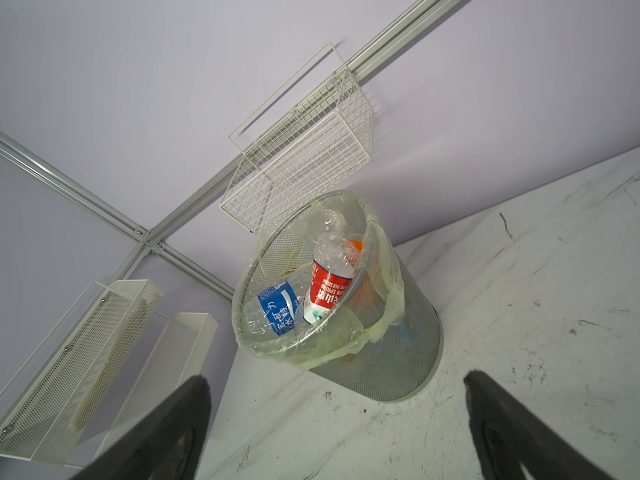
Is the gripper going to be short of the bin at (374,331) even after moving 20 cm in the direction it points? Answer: no
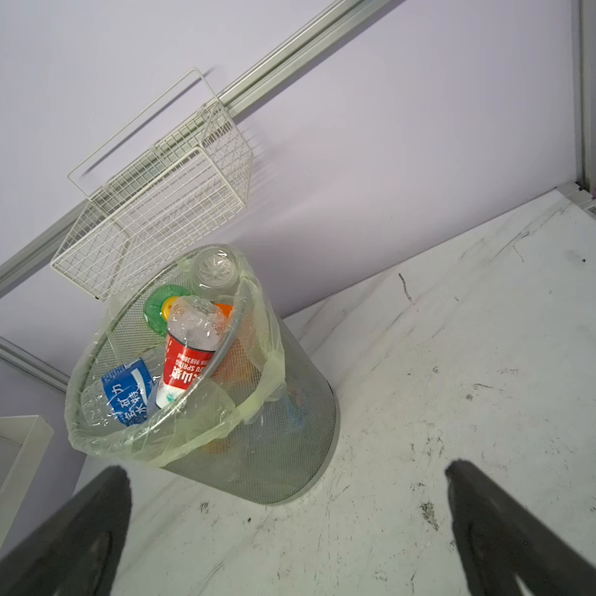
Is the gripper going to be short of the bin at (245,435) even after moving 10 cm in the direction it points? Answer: yes
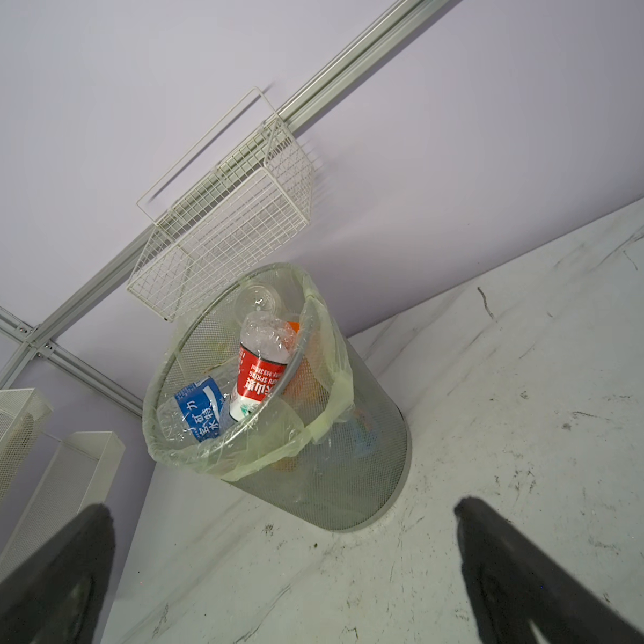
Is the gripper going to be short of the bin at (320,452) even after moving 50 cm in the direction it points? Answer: no
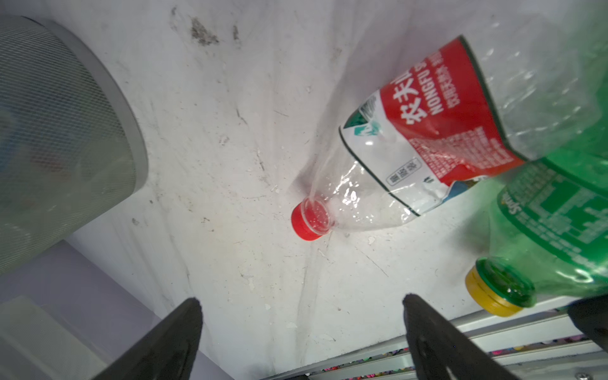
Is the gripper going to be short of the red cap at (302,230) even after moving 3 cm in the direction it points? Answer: yes
